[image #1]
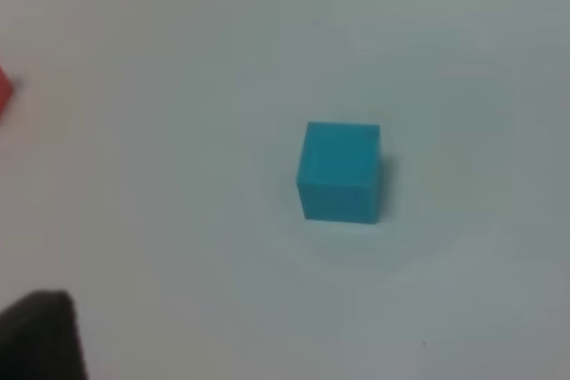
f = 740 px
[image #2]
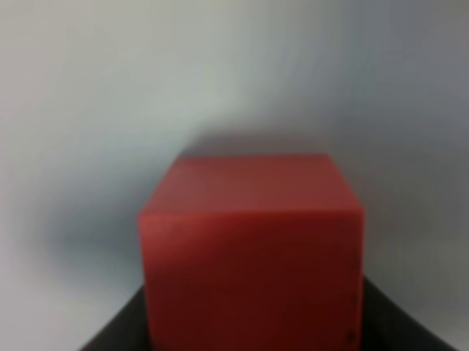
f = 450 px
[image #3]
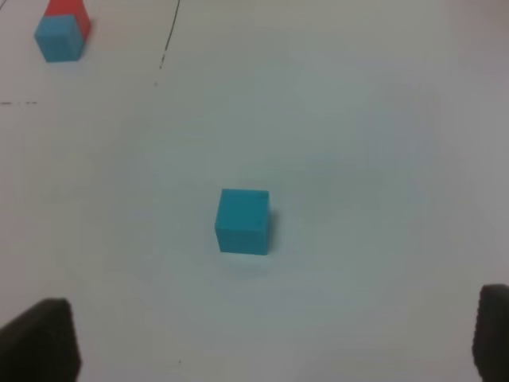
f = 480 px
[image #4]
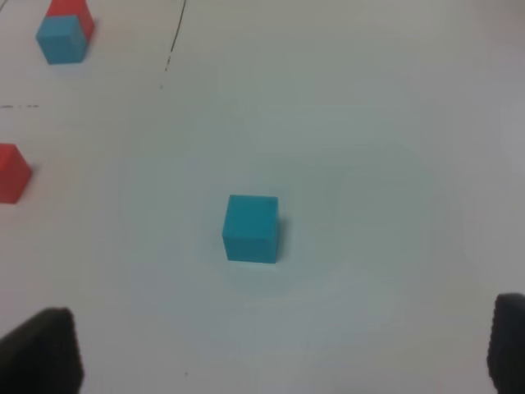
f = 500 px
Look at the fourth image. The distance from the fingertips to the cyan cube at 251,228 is 27 cm.
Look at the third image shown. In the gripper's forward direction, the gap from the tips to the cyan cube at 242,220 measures 25 cm.
